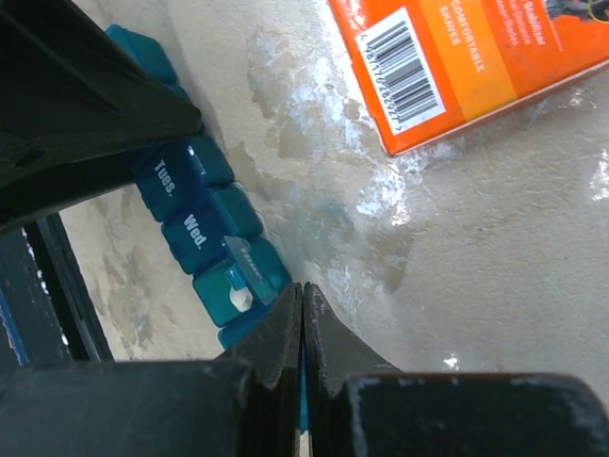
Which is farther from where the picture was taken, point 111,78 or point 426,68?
point 111,78

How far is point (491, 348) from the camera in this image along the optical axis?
0.524 feet

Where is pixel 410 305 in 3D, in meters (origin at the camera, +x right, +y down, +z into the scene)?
(0.044, 0.032, 0.172)

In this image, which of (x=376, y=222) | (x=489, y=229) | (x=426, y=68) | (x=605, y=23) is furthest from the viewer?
(x=376, y=222)

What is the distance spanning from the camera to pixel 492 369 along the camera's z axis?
0.161m

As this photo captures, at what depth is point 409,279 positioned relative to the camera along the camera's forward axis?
171 millimetres

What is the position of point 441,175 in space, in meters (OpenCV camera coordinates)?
(0.051, -0.020, 0.158)

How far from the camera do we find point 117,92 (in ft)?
0.529

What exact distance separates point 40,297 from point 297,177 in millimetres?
229

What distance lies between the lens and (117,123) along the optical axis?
0.156m

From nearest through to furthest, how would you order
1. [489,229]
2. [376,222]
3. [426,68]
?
[426,68] < [489,229] < [376,222]

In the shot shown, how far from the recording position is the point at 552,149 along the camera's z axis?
0.139 meters

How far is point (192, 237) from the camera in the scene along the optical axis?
7.51 inches

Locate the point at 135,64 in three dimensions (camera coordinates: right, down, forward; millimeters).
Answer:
(-67, -65, 168)

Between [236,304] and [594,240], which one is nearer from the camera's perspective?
[594,240]

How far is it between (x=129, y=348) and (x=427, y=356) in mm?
191

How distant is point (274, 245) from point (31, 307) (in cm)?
22.1

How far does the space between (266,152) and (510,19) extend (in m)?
0.108

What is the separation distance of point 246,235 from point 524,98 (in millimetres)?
118

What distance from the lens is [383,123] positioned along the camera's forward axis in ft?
0.460

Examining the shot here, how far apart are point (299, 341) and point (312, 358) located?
0.012 metres

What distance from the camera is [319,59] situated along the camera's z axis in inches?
6.79

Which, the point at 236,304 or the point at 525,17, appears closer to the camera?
the point at 525,17
